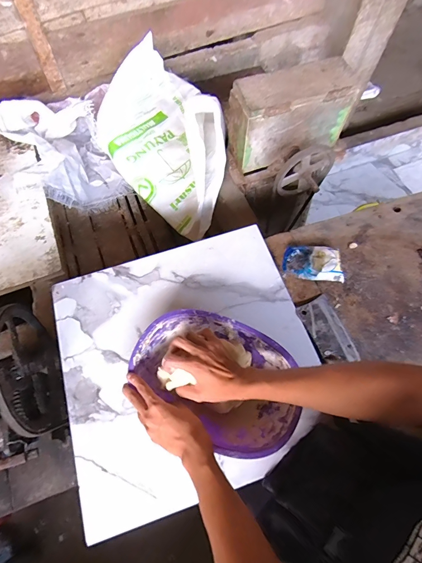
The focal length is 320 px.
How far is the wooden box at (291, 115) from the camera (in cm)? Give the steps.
Edges: (226, 119), (357, 86)
True size ≈ 42.4 cm
Apparent size = √((357 − 226)² + (119 − 86)²) = 135 px
Distance from the camera = focal length × true size ÷ apparent size = 320 × 42.4 ÷ 135 = 100.5 cm
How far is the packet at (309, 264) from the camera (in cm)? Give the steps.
Edges: (282, 261), (341, 265)
True size ≈ 13.4 cm
Apparent size = √((341 − 282)² + (265 − 261)²) = 59 px
Distance from the camera = focal length × true size ÷ apparent size = 320 × 13.4 ÷ 59 = 72.7 cm
